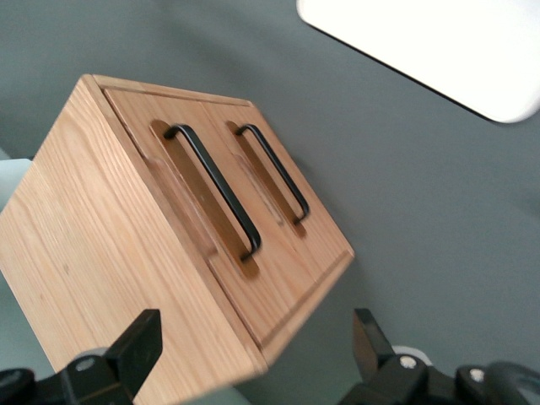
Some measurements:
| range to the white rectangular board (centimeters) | 42.3 |
